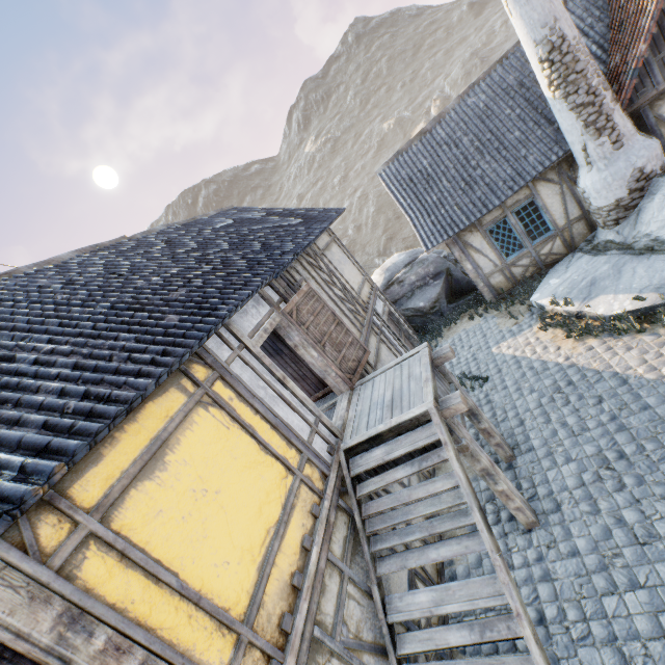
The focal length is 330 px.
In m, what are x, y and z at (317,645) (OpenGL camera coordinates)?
(-0.16, -3.35, -3.56)

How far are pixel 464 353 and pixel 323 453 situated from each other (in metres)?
7.07

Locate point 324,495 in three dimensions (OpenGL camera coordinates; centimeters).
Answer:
(-11, -235, -480)

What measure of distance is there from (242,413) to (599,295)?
28.8ft

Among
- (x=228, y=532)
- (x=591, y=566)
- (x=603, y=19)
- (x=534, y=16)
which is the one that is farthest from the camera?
(x=603, y=19)

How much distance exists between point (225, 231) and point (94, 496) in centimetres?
768

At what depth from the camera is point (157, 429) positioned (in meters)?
3.52

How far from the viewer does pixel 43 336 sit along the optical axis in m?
3.80

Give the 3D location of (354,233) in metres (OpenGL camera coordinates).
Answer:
(3.20, 14.23, -47.69)

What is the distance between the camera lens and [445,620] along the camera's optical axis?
529 cm

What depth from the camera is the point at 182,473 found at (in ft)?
11.4

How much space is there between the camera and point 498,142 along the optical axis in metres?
10.1

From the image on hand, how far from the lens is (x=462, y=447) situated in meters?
4.91

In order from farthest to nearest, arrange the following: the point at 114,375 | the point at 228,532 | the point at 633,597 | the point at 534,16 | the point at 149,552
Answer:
the point at 534,16 > the point at 633,597 > the point at 228,532 > the point at 114,375 > the point at 149,552

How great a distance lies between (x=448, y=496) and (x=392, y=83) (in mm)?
93659

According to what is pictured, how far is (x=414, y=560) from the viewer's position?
427 centimetres

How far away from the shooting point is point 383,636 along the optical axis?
418 cm

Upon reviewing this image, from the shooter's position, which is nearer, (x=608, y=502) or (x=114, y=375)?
(x=114, y=375)

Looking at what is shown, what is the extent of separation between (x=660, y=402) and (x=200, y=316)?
758 centimetres

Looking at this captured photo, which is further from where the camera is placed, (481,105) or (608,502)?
(481,105)

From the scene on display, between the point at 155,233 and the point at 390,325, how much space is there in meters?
7.50

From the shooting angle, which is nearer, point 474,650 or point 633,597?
point 633,597

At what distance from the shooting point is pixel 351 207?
53.6 m
